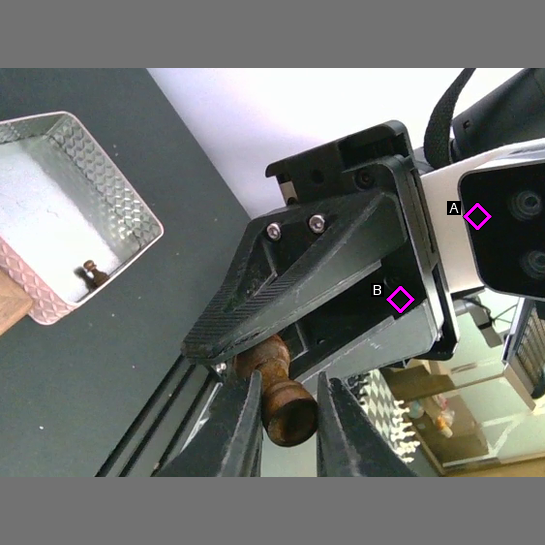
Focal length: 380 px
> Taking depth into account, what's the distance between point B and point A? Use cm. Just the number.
4.1
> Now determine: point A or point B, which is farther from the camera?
point B
